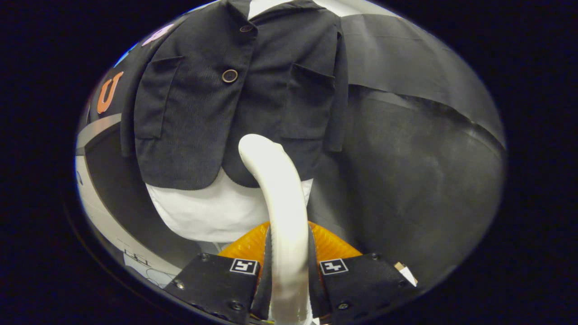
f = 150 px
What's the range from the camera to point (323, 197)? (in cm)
61.4 centimetres.
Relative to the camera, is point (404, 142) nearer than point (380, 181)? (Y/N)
Y.
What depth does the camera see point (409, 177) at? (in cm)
31.3 centimetres.
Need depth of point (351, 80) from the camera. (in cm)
43.4 centimetres.
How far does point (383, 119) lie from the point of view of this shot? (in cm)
37.0 centimetres.
